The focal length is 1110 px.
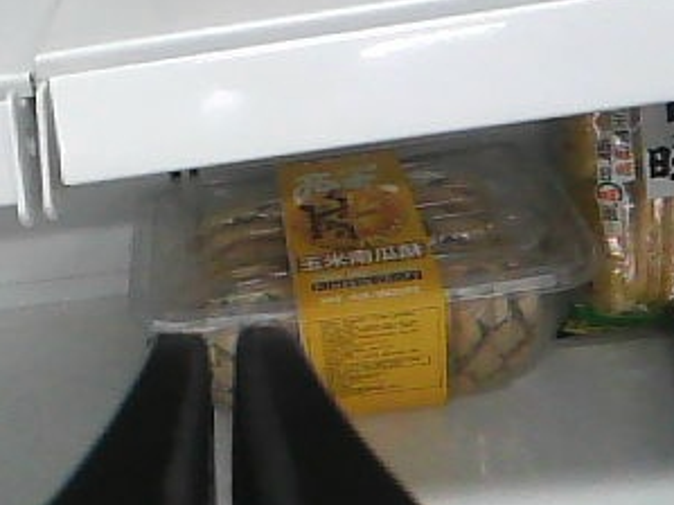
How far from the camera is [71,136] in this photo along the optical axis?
0.277 meters

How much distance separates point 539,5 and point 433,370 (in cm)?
32.9

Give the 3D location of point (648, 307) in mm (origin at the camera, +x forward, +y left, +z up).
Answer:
(641, -168, -28)

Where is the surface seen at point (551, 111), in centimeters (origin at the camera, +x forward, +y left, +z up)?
(28.0, -5.2, 3.5)

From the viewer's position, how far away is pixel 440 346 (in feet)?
1.867

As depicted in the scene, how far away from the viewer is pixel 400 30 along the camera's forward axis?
0.904 ft

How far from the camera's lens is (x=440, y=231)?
1.936 ft

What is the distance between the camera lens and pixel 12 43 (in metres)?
0.309

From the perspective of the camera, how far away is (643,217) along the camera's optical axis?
628 mm

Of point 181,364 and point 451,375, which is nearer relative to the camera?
point 181,364

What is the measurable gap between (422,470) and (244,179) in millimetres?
200

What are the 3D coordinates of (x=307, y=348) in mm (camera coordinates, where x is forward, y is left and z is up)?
(559, 15, -47)

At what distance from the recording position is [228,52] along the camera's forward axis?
10.83 inches

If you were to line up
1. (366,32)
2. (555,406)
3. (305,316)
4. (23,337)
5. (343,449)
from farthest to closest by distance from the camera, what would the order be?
(23,337), (555,406), (305,316), (366,32), (343,449)

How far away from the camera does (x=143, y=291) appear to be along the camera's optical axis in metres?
0.580

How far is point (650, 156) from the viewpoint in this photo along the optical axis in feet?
2.035

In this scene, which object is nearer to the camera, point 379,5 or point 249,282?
point 379,5

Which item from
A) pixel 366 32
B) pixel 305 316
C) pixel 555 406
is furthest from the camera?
pixel 555 406

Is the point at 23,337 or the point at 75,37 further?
the point at 23,337

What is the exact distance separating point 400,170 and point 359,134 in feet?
1.195

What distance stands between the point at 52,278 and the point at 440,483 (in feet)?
0.958

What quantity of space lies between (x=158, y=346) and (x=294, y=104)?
0.173 m

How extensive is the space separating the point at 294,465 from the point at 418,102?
7.73 inches
